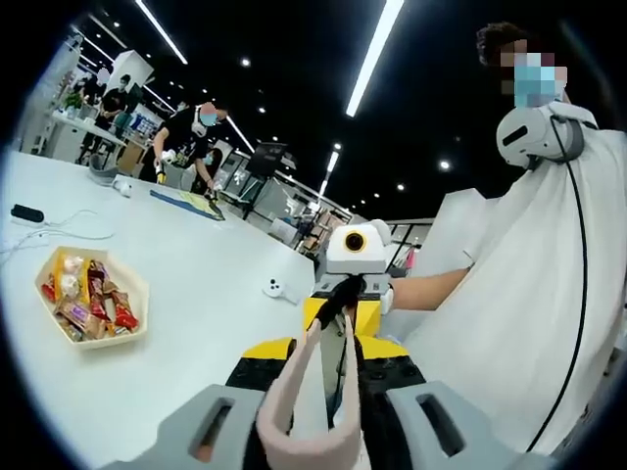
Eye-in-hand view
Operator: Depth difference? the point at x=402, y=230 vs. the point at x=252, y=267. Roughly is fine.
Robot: Roughly 4.7 meters.
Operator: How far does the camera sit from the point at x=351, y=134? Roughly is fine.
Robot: About 3.4 meters from the camera.
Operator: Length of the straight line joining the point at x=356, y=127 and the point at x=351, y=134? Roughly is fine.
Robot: Somewhere around 0.3 meters.
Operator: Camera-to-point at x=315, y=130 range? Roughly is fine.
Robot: 3.9 meters or so.
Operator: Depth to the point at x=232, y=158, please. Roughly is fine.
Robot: Close to 5.8 meters.
